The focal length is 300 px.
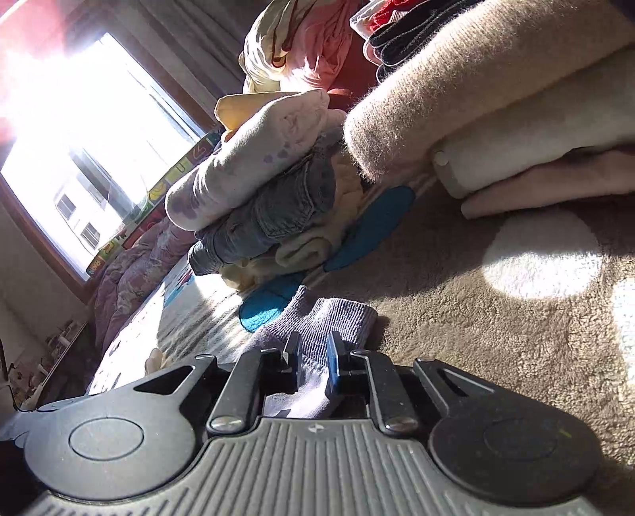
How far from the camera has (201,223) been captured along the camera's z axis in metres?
0.334

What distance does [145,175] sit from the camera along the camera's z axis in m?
1.493

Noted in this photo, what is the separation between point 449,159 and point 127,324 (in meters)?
1.483

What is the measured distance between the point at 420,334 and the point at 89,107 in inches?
89.40

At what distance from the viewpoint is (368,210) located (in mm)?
279

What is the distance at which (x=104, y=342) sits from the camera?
143.3 cm

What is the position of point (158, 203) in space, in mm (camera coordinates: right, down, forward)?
(-940, -387, 1586)

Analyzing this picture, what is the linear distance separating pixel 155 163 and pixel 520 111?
1875 millimetres

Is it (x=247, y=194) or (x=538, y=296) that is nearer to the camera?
(x=538, y=296)

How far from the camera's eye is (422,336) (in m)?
0.133

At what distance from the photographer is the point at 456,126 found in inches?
4.82

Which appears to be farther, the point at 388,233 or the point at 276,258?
the point at 276,258

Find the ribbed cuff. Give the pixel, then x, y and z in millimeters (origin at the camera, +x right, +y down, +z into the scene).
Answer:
[338,317], at (13, 27, 162)

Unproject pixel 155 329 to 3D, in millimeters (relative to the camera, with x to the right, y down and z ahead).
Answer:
(-361, 141, 594)

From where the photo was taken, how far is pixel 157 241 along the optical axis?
1.478 m

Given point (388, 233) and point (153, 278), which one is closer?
point (388, 233)

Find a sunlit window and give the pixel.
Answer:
(92,130)

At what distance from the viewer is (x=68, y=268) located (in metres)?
1.549

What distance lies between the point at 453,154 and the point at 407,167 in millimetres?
28
